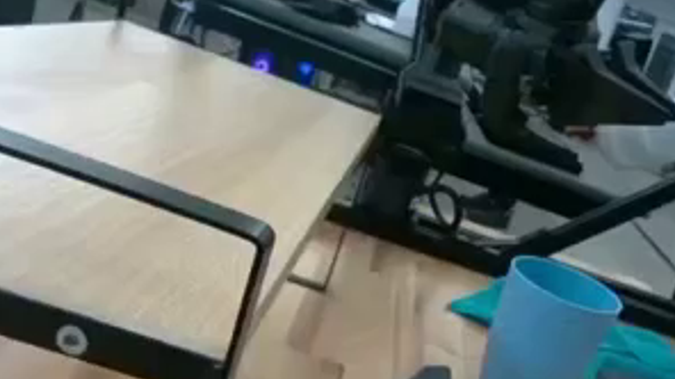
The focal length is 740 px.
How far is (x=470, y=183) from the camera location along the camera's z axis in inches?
34.92

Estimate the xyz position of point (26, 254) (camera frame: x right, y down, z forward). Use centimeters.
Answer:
(-7.9, 1.7, 20.4)

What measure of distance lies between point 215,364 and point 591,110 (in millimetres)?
411

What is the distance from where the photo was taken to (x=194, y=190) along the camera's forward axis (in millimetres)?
307

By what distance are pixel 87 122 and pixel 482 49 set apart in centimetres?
33.1

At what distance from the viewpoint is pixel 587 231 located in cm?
81.6

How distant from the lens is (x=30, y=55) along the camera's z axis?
16.61 inches

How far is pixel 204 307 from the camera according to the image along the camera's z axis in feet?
0.675

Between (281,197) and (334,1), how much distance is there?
1055mm

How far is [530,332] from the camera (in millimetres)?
475

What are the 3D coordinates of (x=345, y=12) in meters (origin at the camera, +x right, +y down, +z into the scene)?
(0.020, -0.305, 1.342)

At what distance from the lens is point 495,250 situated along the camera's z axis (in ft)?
2.646

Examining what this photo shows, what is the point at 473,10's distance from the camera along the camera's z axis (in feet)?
1.931

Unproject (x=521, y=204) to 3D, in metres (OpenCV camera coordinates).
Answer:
(0.228, 0.018, 0.898)

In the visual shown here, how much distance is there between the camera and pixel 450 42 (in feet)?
1.981

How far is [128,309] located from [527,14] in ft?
1.488
